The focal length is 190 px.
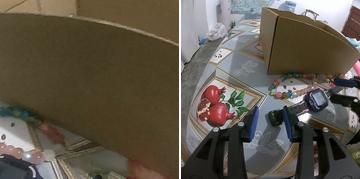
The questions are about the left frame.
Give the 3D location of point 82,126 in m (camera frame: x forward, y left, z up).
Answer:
(0.158, 0.006, -0.030)

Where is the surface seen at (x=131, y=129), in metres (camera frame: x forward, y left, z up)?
(0.129, -0.030, -0.026)

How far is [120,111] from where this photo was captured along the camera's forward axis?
12.3 cm

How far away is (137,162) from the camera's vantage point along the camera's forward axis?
0.153 m

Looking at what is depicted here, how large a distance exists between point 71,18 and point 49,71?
0.048m

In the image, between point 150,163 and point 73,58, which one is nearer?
point 73,58

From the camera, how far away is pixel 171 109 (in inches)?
3.95

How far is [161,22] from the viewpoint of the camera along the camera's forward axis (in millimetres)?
273

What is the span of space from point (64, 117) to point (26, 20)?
89 millimetres

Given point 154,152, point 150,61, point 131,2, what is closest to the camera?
point 150,61

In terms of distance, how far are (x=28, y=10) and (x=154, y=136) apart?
196mm

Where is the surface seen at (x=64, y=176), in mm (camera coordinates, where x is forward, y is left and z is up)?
(143, 19, -71)

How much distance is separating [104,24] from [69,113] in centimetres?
8.8

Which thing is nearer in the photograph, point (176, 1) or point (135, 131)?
point (135, 131)

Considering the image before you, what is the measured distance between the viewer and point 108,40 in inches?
3.64

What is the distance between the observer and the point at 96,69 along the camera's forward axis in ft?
0.357

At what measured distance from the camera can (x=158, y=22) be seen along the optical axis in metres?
0.276

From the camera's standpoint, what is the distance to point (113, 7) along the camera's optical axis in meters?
0.293

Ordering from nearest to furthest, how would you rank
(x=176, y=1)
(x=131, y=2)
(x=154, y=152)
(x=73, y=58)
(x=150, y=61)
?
(x=150, y=61) < (x=73, y=58) < (x=154, y=152) < (x=176, y=1) < (x=131, y=2)

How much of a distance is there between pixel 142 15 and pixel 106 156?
226 millimetres

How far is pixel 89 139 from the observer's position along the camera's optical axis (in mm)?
168

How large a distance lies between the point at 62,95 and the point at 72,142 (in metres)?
0.051

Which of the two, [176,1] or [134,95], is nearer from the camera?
[134,95]
